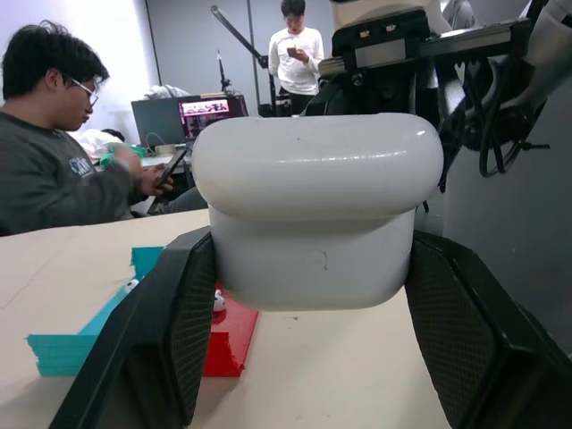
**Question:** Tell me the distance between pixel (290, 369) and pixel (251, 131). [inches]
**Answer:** 8.8 in or so.

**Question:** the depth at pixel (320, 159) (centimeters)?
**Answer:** Approximately 7.4 cm.

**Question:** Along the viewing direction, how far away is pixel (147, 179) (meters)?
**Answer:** 1.088 m.

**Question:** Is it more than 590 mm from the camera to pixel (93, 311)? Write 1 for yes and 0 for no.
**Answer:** 0

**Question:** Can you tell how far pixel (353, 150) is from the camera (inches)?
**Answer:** Maybe 2.9 in.

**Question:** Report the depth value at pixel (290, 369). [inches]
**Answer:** Somewhere near 10.2 in.

